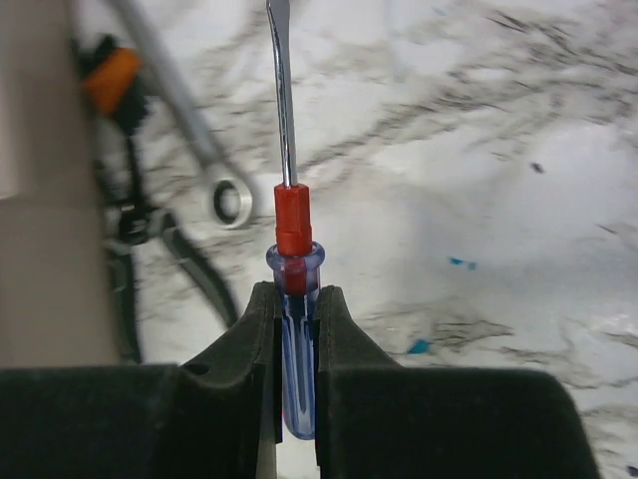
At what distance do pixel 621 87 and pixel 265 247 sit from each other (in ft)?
0.66

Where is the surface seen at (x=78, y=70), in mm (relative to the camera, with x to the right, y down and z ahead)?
(-183, -129, 291)

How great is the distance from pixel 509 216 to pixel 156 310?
0.26 metres

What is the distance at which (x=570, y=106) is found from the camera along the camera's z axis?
17.3 centimetres

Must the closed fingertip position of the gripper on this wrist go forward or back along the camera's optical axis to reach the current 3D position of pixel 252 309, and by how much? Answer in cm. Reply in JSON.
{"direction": "back", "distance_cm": 3.7}

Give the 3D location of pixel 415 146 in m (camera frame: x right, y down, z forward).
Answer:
(0.049, -0.050, 0.205)

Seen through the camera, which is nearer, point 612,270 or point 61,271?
point 612,270

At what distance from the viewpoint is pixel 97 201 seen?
303 millimetres

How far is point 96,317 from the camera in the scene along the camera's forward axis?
298mm

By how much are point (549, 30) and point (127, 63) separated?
0.27 meters

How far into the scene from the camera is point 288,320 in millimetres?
109

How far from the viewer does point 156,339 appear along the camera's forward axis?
1.023ft

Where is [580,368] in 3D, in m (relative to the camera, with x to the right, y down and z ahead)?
(0.125, 0.061, 0.186)

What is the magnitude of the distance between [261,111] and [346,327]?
0.18m

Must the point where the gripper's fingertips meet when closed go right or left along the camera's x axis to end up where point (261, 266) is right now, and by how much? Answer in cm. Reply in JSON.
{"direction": "left", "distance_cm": 3.3}

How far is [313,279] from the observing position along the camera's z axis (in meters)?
0.13

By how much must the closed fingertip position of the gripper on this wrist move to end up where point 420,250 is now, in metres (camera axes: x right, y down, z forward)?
(0.059, -0.015, 0.063)

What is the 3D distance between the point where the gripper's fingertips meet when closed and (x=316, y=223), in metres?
0.09

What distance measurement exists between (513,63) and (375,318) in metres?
0.15

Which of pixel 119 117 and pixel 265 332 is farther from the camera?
pixel 119 117

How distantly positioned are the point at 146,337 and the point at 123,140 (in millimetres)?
157

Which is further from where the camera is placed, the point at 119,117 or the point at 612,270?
the point at 119,117

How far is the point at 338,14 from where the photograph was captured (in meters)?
0.21

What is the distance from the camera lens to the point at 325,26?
0.711ft

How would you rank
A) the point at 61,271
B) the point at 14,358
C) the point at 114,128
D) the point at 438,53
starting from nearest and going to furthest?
the point at 438,53 < the point at 14,358 < the point at 61,271 < the point at 114,128

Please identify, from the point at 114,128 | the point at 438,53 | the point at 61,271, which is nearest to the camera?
the point at 438,53

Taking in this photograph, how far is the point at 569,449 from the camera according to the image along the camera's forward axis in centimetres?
3.0
